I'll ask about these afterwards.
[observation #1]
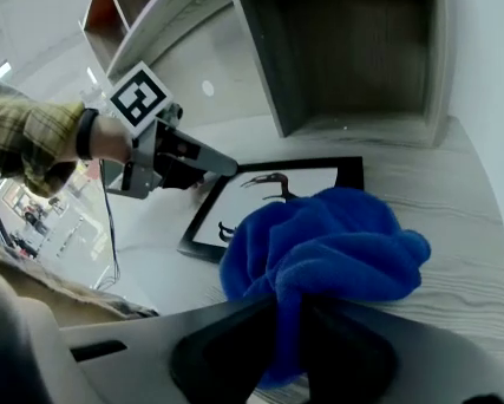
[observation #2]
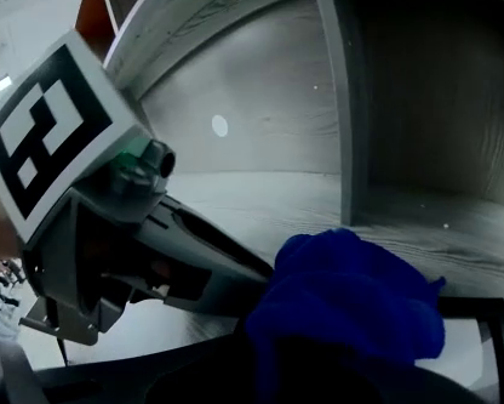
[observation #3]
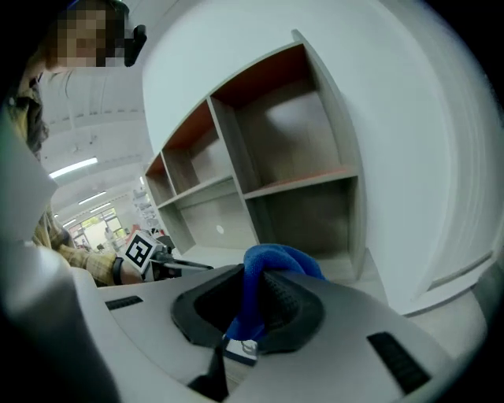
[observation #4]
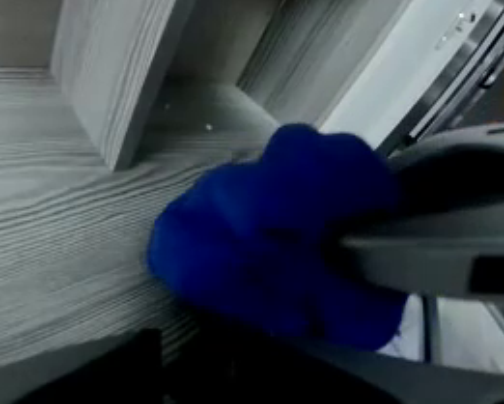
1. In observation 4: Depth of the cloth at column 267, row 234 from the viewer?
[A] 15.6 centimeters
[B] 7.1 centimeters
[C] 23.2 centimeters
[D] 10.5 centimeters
D
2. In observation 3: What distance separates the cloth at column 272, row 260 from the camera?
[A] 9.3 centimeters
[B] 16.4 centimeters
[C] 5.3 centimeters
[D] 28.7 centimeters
A
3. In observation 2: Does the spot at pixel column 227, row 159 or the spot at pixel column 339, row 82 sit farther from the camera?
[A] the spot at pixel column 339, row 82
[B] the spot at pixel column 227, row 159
B
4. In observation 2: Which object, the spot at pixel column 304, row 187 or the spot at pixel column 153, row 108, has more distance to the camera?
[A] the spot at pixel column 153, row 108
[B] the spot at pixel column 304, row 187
A
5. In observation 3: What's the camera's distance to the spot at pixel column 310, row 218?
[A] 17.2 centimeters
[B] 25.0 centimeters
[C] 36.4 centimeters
C
